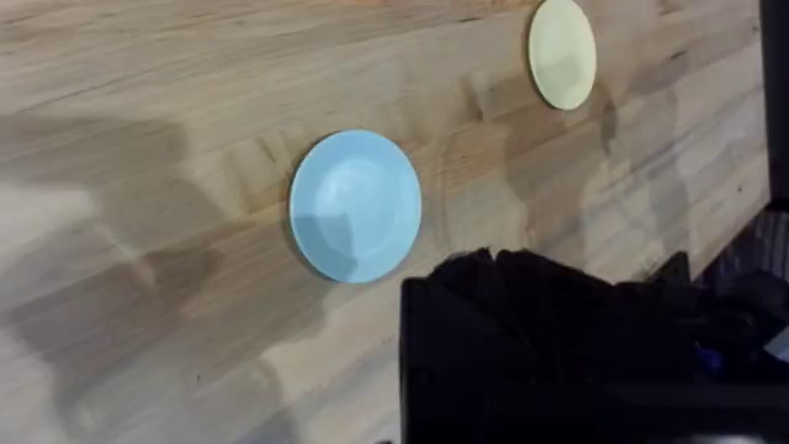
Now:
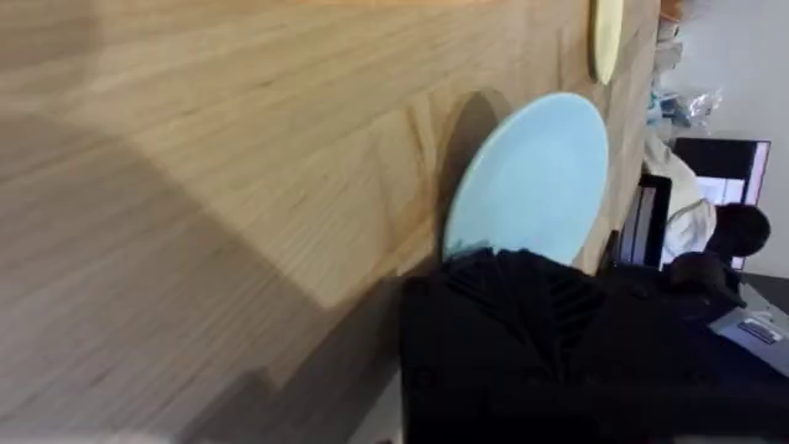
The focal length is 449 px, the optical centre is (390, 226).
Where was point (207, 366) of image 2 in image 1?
[126, 239]
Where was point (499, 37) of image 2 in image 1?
[361, 92]
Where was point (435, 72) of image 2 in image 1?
[284, 119]
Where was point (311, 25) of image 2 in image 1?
[178, 108]
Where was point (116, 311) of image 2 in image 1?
[86, 209]
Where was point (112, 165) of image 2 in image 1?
[86, 161]
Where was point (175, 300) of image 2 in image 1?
[110, 210]
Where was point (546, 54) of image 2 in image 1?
[443, 95]
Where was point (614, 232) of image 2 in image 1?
[682, 254]
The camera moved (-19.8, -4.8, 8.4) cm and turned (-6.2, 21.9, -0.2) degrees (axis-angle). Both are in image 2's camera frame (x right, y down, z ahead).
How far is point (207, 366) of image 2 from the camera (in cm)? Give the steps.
Same point in image 1: (126, 239)
Lens distortion: small
Without the rotation = (126, 239) rotated by (6.2, -21.9, 0.2) degrees = (-194, 183)
Disparity in x = -194 - 207 = -401 px
Pixels from centre = -194 - 390 = -584 px
Depth = (focal length * move right - pixels from centre * move ahead) / disparity = (449 * (-19.8) - (-584) * 8.4) / (-401) = (-8890.2 - (-4905.6)) / (-401) = -3984.6 / (-401) = 9.9 cm
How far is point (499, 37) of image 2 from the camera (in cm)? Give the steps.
Same point in image 1: (361, 92)
Lens distortion: small
Without the rotation = (361, 92) rotated by (6.2, -21.9, 0.2) degrees = (170, 18)
Disparity in x = 170 - 499 = -329 px
Pixels from centre = 170 - 390 = -220 px
Depth = (focal length * move right - pixels from centre * move ahead) / disparity = (449 * (-19.8) - (-220) * 8.4) / (-329) = (-8890.2 - (-1848)) / (-329) = -7042.2 / (-329) = 21.4 cm
